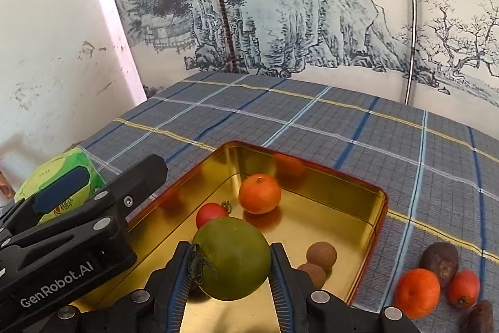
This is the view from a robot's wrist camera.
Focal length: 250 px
1. Does the gold tray located at x=375, y=208 appear to the left or to the right of the green tomato located at x=233, y=258 in the frame?
right
2. Is the width of the green tomato located at x=233, y=258 shorter than 0.059 m? Reply YES or NO.
YES
3. When the gold tray located at x=375, y=208 is moved over to the green tomato located at x=233, y=258, does it end up farther from the camera or closer to it?
closer
